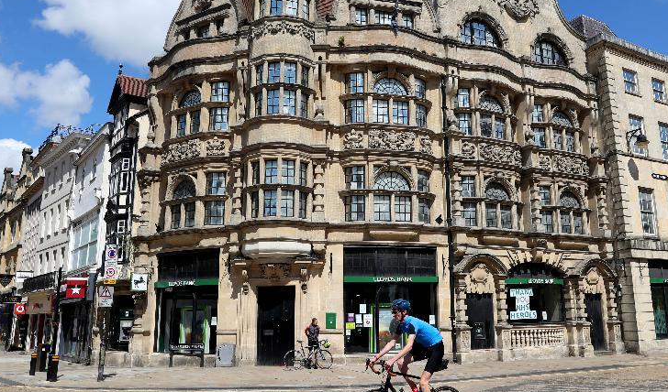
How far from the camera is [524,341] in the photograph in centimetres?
2535

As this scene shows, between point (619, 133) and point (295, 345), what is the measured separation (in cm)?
1944

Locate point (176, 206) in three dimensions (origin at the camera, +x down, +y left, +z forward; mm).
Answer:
(442, 6828, 26991)

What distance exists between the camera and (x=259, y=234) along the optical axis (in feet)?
77.8

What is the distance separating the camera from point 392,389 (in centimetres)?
846

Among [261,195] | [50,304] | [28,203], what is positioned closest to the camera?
[261,195]

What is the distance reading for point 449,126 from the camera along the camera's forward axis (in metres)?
26.4

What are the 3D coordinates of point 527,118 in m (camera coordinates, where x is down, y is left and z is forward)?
(-3.72, -9.25, 28.15)

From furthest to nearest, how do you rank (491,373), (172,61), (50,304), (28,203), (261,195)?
(28,203) > (50,304) > (172,61) > (261,195) > (491,373)

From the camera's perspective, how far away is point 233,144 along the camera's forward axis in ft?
85.4

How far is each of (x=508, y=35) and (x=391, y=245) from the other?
12.8 m

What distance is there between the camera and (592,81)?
3071 centimetres

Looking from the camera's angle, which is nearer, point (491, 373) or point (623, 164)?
point (491, 373)

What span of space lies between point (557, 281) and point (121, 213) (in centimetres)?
2047

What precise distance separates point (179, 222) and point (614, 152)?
21.1 m

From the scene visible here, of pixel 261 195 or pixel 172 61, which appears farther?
pixel 172 61

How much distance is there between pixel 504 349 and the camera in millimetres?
24517

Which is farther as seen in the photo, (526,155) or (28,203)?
(28,203)

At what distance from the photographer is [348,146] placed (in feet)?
83.4

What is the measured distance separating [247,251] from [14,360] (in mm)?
17722

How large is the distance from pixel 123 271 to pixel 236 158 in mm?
6995

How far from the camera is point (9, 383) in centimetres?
1967

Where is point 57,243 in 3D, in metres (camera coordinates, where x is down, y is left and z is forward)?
(3.00, 17.71, 40.48)
